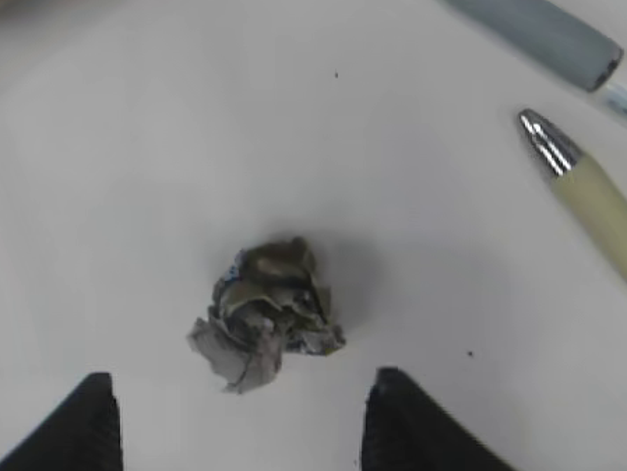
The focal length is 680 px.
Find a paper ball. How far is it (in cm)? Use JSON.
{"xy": [268, 315], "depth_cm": 16.2}
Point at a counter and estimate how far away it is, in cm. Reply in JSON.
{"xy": [3, 217], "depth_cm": 19.3}
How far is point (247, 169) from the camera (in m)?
0.179
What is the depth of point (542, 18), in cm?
15.1
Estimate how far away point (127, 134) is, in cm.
18.1
